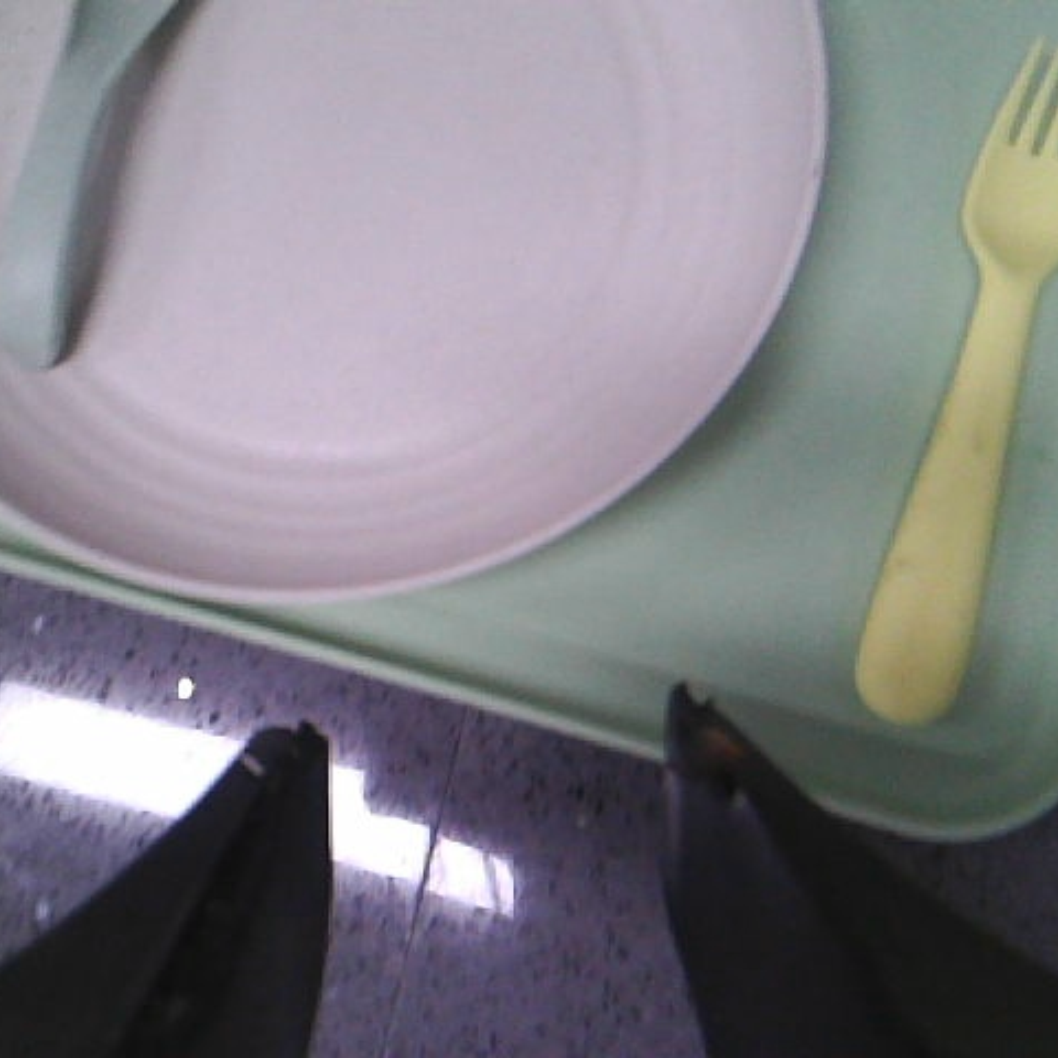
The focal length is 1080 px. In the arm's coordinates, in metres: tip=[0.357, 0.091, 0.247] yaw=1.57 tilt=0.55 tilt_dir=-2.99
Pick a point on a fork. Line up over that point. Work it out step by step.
Fork: at (1030, 175)
Where the gripper would land: (552, 746)
Gap right in the picture ≈ 0.114 m
Gap up in the picture ≈ 0.129 m
Picture right, in the arm's axes = (cos(yaw), sin(yaw)) = (cos(1.57), sin(1.57)) = (0.001, 1.000)
Picture up, in the arm's axes = (-sin(yaw), cos(yaw)) = (-1.000, 0.001)
Move = gap right × picture right + gap up × picture up = 0.114 × (0.001, 1.000) + 0.129 × (-1.000, 0.001) = (-0.129, 0.114) m
Target = tip + move = (0.357, 0.091) + (-0.129, 0.114) = (0.228, 0.205) m
Distance to move = √((-0.129)² + 0.114²) = 0.172 m
Lined up already (within 0.02 m)? 0.172 ≥ 0.02, so no
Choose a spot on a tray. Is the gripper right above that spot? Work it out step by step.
Tray: at (726, 578)
Where the gripper would land: (552, 746)
Gap right in the picture ≈ 0.041 m
Gap up in the picture ≈ 0.038 m
Picture right, in the arm's axes = (cos(yaw), sin(yaw)) = (cos(1.57), sin(1.57)) = (0.001, 1.000)
Picture up, in the arm's axes = (-sin(yaw), cos(yaw)) = (-1.000, 0.001)
Move = gap right × picture right + gap up × picture up = 0.041 × (0.001, 1.000) + 0.038 × (-1.000, 0.001) = (-0.038, 0.041) m
Target = tip + move = (0.357, 0.091) + (-0.038, 0.041) = (0.319, 0.132) m
Distance to move = √((-0.038)² + 0.041²) = 0.056 m
Lined up (within 0.02 m)? 0.056 ≥ 0.02, so no
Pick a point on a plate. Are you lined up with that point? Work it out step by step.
Plate: at (446, 258)
Where the gripper would land: (552, 746)
Gap right in the picture ≈ -0.022 m
Gap up in the picture ≈ 0.117 m
Picture right, in the arm's axes = (cos(yaw), sin(yaw)) = (cos(1.57), sin(1.57)) = (0.001, 1.000)
Picture up, in the arm's axes = (-sin(yaw), cos(yaw)) = (-1.000, 0.001)
Move = gap right × picture right + gap up × picture up = -0.022 × (0.001, 1.000) + 0.117 × (-1.000, 0.001) = (-0.117, -0.022) m
Target = tip + move = (0.357, 0.091) + (-0.117, -0.022) = (0.240, 0.069) m
Distance to move = √((-0.117)² + (-0.022)²) = 0.119 m
Lined up (within 0.02 m)? 0.119 ≥ 0.02, so no
